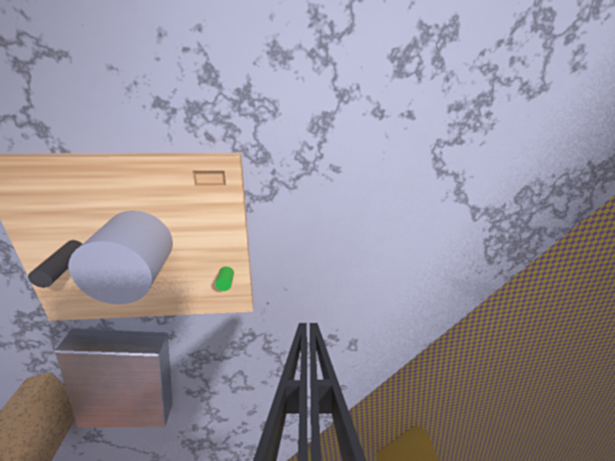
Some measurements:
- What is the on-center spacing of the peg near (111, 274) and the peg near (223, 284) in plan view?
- ~0.053 m
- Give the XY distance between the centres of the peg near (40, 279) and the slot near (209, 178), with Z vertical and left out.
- ~0.089 m
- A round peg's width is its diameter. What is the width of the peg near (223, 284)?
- ~0.009 m
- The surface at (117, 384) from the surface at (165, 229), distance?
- ~0.125 m
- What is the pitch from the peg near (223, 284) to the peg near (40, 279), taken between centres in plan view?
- ~0.085 m
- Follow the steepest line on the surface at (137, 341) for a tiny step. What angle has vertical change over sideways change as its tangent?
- ~90°
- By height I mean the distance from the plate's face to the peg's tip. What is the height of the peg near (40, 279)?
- ~0.030 m
